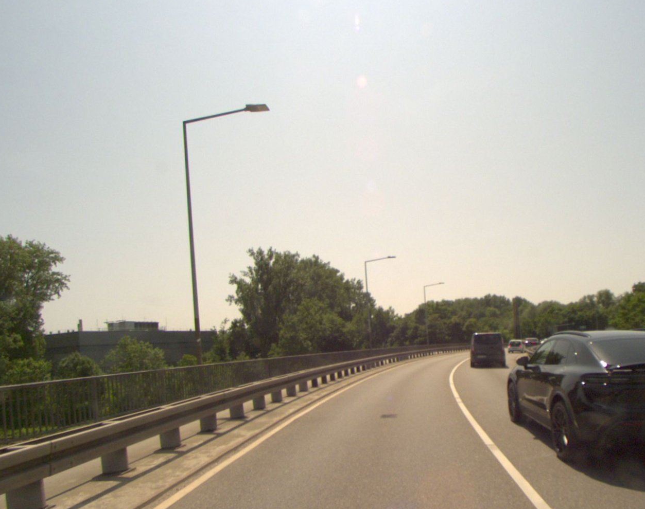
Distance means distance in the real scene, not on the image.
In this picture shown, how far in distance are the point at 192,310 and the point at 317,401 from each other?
15.8 feet

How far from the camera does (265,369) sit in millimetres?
18722

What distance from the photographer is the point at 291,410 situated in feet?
36.7

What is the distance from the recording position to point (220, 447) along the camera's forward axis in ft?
24.2

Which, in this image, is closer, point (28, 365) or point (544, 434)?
point (544, 434)

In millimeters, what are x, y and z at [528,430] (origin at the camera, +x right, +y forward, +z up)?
(3201, 6557, -2668)

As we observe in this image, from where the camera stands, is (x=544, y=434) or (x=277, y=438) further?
(x=277, y=438)

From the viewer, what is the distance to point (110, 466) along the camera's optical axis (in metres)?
5.00

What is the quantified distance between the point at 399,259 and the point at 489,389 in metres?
26.2

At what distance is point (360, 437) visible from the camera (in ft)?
26.0

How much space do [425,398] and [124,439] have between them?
30.5ft

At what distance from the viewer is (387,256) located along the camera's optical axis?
126ft

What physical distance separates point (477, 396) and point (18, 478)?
37.8 ft

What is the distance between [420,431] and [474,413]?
229 centimetres

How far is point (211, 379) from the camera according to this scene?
14411 mm

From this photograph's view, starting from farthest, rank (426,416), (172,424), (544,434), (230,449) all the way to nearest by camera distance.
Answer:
1. (426,416)
2. (230,449)
3. (172,424)
4. (544,434)

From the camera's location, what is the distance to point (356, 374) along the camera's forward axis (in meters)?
22.5

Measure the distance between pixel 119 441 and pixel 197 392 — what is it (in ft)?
28.1

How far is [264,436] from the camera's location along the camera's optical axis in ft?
27.1

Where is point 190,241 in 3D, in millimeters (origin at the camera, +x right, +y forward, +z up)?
(-3863, 15183, 306)

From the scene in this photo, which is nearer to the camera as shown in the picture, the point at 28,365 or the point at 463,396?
the point at 463,396

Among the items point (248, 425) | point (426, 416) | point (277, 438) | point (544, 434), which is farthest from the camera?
point (426, 416)

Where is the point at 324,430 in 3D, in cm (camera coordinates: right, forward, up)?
(4, 881, -340)
